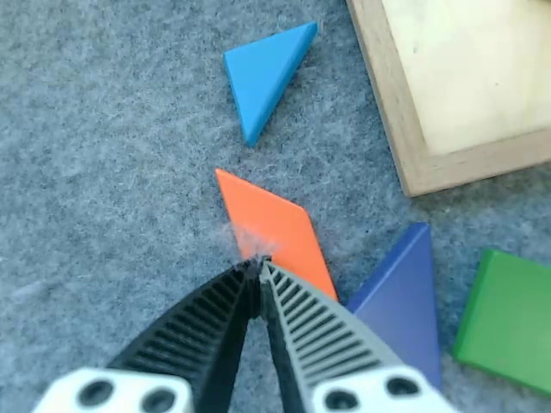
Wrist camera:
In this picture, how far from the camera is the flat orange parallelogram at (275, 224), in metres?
About 0.128 metres from the camera.
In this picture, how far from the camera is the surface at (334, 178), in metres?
About 0.135 metres from the camera.
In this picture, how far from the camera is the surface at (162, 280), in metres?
About 0.142 metres from the camera.
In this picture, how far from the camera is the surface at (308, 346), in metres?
About 0.086 metres from the camera.
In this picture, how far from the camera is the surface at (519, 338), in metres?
About 0.113 metres from the camera.
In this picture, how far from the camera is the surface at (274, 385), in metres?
About 0.134 metres from the camera.
